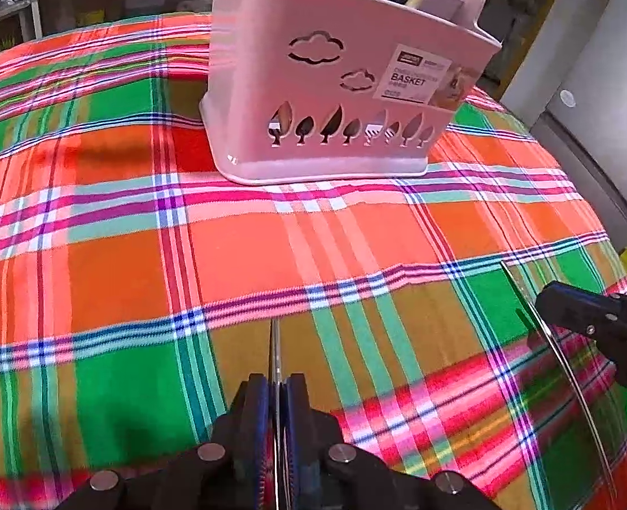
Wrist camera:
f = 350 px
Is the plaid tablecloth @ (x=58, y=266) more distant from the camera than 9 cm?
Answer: yes
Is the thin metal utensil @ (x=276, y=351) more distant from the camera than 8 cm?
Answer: yes
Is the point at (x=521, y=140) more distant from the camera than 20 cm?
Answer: yes
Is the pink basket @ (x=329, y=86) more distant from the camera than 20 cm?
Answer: no
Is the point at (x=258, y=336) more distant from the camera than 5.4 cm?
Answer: yes
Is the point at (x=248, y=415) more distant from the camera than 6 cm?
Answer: yes
